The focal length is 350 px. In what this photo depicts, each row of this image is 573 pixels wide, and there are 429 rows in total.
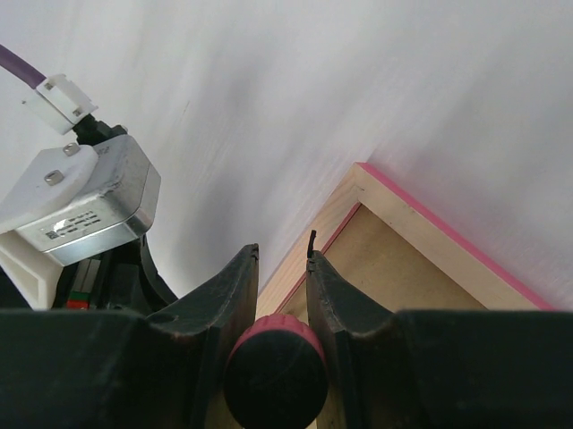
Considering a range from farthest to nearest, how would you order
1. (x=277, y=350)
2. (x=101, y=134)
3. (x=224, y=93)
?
(x=224, y=93)
(x=101, y=134)
(x=277, y=350)

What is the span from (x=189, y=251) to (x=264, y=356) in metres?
0.210

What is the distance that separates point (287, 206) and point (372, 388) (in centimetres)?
17.3

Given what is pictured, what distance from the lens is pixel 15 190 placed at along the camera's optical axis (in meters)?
0.125

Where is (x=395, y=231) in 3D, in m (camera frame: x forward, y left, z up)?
(0.179, -0.055, -0.009)

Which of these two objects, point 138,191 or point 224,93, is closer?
point 138,191

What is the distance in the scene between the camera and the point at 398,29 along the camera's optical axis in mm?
174

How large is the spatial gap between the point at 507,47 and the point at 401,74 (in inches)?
1.79

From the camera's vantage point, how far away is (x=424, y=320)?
0.033 meters

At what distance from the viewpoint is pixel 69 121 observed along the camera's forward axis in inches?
5.49

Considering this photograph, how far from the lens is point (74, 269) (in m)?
0.151

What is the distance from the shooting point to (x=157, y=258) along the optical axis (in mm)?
298

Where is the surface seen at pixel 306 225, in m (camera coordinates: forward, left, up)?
(0.214, -0.011, -0.007)

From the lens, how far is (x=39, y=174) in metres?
0.127

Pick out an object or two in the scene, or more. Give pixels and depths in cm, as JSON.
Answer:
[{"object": "round pinkish-red handle", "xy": [273, 362], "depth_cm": 7.6}]

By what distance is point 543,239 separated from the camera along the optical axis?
150 millimetres

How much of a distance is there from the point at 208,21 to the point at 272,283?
0.601 feet

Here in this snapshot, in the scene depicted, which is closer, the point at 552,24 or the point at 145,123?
the point at 552,24
